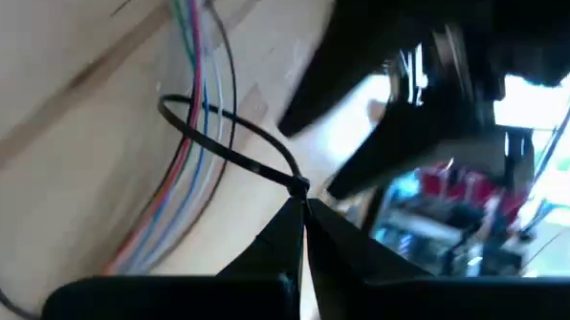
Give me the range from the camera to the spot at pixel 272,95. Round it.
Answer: 26cm
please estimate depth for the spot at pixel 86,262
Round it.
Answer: 15cm
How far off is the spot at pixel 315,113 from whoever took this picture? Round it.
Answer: 11cm
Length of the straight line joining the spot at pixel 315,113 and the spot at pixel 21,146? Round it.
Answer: 12cm
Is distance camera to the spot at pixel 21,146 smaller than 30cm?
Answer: yes
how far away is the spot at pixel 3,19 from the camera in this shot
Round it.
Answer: 11cm
